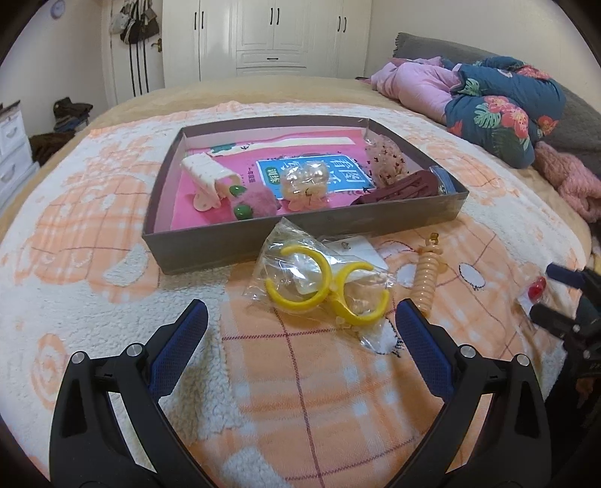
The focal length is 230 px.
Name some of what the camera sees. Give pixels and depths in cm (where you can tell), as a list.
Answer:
- peach spiral hair clip (428, 277): 14.3 cm
- shallow brown box (308, 229)

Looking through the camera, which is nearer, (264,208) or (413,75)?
(264,208)

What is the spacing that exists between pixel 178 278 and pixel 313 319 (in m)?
0.095

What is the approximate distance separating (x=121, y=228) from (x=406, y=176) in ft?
0.941

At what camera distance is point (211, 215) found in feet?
0.631

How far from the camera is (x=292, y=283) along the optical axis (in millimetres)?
124

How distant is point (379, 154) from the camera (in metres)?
0.213

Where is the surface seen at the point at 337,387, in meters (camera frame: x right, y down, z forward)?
(0.019, 0.076, 0.100)

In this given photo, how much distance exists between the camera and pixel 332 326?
12.6 centimetres

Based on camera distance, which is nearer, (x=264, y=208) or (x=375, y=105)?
(x=264, y=208)

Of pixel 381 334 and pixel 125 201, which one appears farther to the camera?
pixel 125 201

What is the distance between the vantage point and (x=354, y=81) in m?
1.419

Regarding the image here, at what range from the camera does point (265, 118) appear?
0.988ft

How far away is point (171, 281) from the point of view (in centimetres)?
14.1

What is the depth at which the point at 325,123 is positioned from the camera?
1.081 feet

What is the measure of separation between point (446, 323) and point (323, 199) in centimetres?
14.7

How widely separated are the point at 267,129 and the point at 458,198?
0.267 m

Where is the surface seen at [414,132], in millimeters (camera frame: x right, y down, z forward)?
(254, -238, 432)
